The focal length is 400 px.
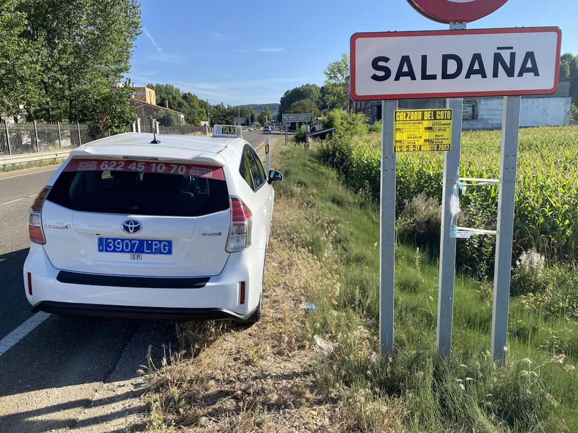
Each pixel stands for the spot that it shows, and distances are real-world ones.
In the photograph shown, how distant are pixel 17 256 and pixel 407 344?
211 inches

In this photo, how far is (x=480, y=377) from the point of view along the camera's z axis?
2635 mm

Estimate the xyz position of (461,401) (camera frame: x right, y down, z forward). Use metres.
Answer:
(1.03, 1.10, 2.38)

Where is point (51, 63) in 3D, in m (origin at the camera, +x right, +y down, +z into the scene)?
(-15.50, -9.99, 26.22)

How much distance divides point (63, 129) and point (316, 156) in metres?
18.6

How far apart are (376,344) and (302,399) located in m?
0.95

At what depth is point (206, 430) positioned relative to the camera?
2355 millimetres

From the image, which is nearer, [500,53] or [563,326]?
[500,53]

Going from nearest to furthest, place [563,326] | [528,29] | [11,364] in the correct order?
[528,29]
[11,364]
[563,326]

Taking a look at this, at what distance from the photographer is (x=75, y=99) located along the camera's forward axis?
29812 millimetres

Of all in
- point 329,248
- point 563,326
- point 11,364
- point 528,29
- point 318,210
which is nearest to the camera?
point 528,29

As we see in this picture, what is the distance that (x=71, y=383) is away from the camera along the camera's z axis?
289 centimetres

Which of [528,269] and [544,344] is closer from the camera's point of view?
[544,344]

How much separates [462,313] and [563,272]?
178 centimetres

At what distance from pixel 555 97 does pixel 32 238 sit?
70.3 metres

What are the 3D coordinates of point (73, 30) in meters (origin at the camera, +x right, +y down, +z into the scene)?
(-15.04, -13.02, 28.03)

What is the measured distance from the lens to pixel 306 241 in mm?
6078

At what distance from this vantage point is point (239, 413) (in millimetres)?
2521

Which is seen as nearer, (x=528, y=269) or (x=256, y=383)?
(x=256, y=383)

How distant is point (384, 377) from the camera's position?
2.70 metres

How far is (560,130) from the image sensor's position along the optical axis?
33812mm

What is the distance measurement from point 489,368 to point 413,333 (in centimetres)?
78

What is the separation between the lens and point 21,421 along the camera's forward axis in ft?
8.12
